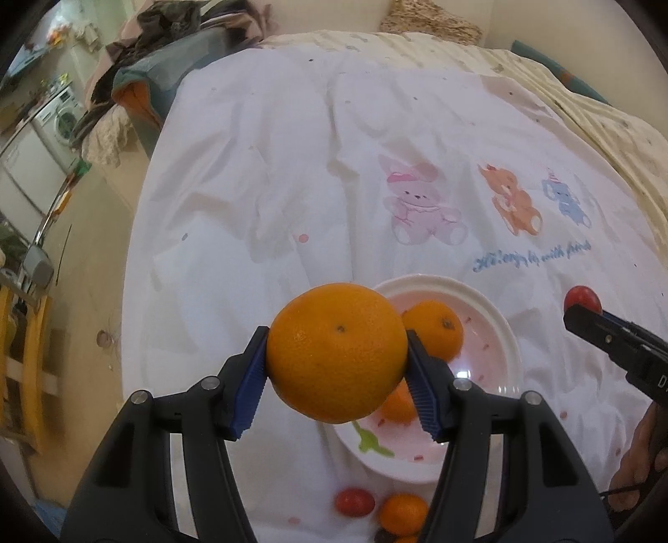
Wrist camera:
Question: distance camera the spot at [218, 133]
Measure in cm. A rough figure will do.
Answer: roughly 31 centimeters

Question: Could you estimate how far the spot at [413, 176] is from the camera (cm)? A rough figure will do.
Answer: roughly 33 centimeters

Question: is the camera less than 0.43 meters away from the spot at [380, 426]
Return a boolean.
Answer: true

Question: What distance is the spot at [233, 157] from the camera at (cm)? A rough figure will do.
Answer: roughly 31 centimeters

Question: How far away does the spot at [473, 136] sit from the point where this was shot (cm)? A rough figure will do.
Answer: roughly 38 centimeters

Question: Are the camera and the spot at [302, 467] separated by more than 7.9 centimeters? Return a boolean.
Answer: true

